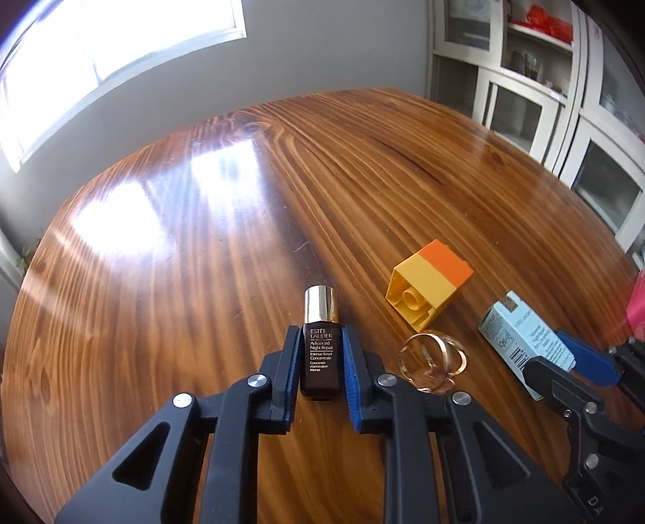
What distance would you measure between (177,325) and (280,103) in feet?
1.694

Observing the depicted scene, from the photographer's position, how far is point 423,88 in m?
1.045

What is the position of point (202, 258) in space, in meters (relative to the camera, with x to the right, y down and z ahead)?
(-0.092, -0.009, 0.184)

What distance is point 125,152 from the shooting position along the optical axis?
0.751 metres

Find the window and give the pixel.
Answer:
(120,44)

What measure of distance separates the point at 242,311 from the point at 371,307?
0.266ft

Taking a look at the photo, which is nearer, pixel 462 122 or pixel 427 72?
pixel 462 122

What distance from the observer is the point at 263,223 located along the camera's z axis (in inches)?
7.98

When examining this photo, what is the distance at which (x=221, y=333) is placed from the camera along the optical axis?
5.65 inches

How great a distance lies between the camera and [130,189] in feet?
0.964

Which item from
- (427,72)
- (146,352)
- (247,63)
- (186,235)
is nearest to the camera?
(146,352)

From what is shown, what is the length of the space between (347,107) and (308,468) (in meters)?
0.518

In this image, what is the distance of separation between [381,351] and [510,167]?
13.28 inches

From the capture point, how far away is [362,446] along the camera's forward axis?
9.9cm

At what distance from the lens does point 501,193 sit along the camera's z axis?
215 millimetres

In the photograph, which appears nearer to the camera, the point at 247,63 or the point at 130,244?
the point at 130,244

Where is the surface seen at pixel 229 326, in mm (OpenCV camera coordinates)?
(-55, 36, 146)

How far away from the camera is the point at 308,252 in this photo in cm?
17.8
